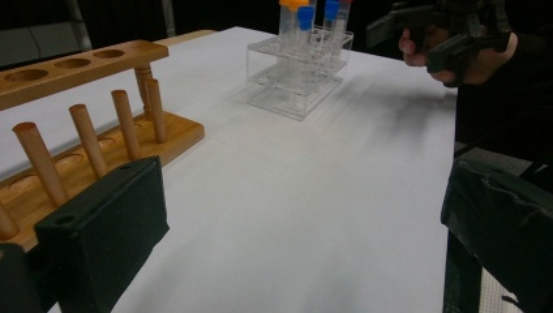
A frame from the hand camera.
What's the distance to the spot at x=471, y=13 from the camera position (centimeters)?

Roughly 29.0 cm

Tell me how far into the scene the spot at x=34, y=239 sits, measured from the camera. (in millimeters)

Roughly 168 mm

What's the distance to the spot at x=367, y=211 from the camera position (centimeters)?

Roughly 22.2 cm

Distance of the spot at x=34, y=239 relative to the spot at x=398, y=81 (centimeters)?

Roughly 48.8 cm

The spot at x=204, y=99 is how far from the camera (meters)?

Roughly 0.361 m

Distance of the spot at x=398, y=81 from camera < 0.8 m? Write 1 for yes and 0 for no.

1

